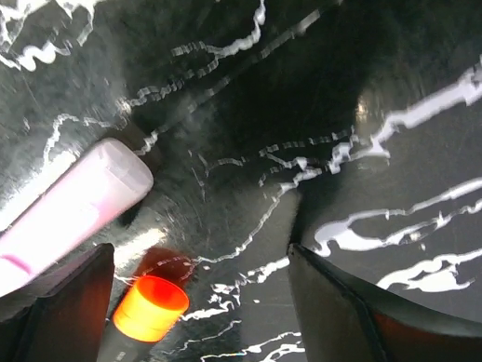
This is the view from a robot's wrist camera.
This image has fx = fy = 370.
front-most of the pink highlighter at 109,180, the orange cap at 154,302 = the pink highlighter
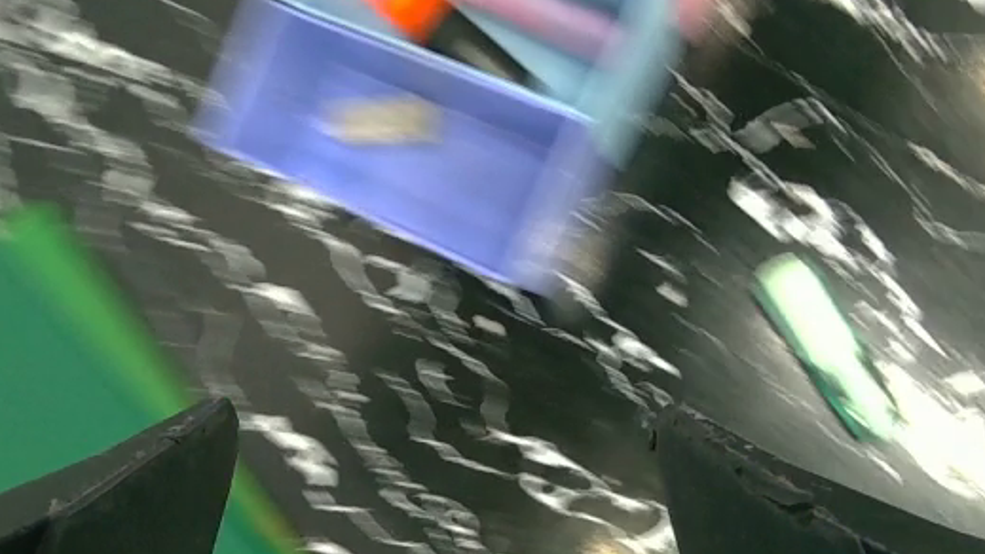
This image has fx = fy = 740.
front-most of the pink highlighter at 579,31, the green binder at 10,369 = the pink highlighter
